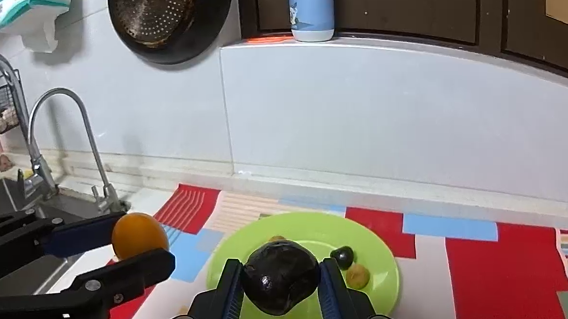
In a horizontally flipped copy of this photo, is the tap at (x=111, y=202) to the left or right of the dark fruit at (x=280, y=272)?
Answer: right
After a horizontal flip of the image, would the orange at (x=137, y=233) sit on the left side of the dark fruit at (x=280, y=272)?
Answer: no
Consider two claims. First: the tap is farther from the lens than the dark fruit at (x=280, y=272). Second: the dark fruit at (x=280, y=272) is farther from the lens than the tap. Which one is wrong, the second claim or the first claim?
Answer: the second claim
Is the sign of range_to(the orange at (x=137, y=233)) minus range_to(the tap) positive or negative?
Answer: negative
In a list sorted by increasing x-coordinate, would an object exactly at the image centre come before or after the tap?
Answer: after
